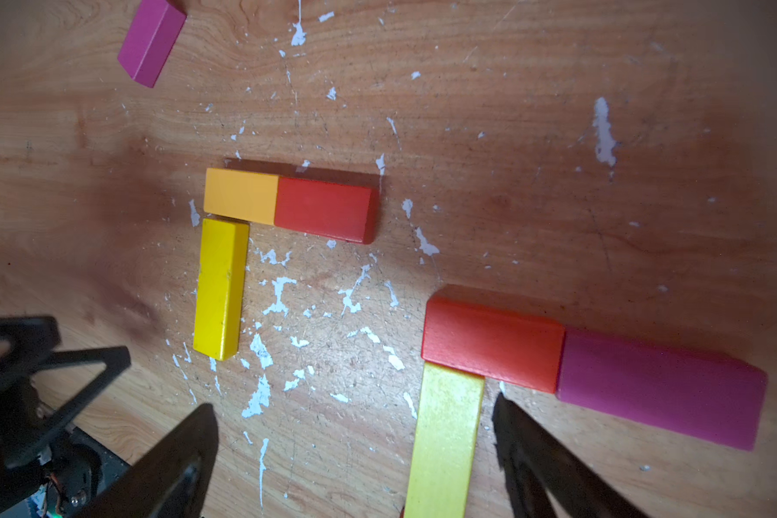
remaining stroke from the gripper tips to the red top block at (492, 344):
4 cm.
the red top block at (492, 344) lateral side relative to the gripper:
Right.
